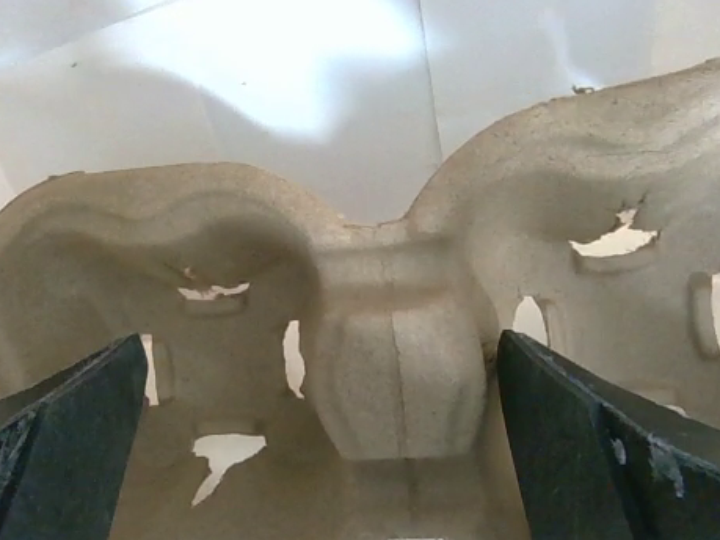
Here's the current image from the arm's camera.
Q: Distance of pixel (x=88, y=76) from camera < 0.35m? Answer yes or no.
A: yes
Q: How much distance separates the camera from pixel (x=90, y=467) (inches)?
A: about 4.4in
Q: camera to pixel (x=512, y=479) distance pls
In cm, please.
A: about 13.0cm
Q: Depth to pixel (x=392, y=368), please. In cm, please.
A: about 11.5cm
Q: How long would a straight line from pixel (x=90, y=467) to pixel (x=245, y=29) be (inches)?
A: about 5.5in
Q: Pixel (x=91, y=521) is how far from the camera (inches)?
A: about 4.5in
